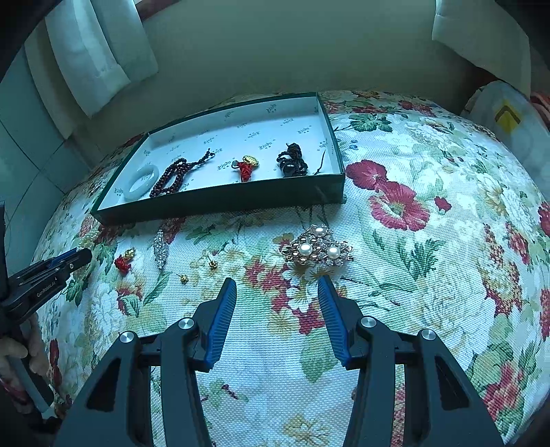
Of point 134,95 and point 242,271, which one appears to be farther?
point 134,95

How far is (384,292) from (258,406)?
0.119 meters

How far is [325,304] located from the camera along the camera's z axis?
9.3cm

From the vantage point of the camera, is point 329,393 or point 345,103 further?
point 345,103

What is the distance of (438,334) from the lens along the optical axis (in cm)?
10.5

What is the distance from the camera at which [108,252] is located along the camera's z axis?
8.26 inches

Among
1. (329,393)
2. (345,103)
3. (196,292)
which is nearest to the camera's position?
(329,393)

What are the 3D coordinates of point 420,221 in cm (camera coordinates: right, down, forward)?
(13.0, -0.8, 16.0)

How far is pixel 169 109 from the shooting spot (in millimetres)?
491

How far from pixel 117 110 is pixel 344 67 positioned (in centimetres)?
70.3

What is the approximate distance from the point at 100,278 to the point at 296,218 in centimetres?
24.6

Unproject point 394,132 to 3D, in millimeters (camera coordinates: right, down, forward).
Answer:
(169, -141, 246)

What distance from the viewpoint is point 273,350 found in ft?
0.413

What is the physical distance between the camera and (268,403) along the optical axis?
0.341 ft

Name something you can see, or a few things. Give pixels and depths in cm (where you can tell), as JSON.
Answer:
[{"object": "rhinestone clip", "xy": [161, 249], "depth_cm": 18.4}, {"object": "plastic bag", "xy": [505, 120]}]

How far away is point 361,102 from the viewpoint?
0.354 metres

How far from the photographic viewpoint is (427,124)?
254 millimetres

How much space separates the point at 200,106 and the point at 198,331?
61.0 centimetres
